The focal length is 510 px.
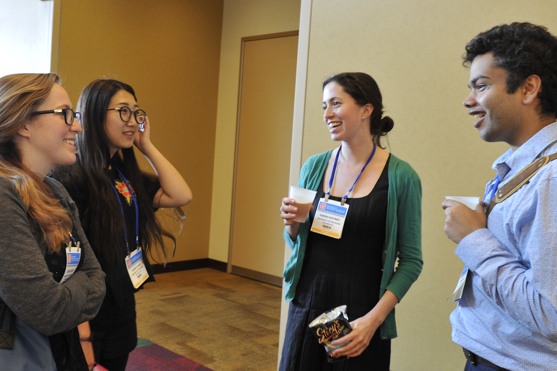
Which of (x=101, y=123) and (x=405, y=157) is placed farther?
(x=405, y=157)

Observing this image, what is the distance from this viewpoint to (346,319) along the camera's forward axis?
1465mm

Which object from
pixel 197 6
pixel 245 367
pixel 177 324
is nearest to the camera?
pixel 245 367

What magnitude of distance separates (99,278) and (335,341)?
2.26 feet

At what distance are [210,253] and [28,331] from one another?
5.32 meters

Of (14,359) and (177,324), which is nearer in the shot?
(14,359)

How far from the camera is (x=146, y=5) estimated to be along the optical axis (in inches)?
218

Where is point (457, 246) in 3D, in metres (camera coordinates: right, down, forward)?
(0.40, 0.14, 1.15)

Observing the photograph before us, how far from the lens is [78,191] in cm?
172

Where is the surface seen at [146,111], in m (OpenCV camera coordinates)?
(-1.50, -0.84, 5.79)

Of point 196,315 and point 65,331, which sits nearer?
point 65,331

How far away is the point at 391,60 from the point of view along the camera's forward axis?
102 inches

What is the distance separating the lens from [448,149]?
244 centimetres

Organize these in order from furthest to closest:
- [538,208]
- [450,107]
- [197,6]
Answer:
[197,6] → [450,107] → [538,208]

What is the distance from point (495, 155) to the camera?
230cm

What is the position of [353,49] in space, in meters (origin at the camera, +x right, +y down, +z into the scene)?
(0.39, -0.71, 2.70)

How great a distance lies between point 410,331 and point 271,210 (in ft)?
11.0

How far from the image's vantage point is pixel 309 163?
1972 millimetres

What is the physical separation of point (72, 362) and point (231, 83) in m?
5.15

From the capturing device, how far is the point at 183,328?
4.17 metres

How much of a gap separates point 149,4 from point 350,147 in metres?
4.47

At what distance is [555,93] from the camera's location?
1.16 metres

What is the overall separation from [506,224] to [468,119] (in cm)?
134
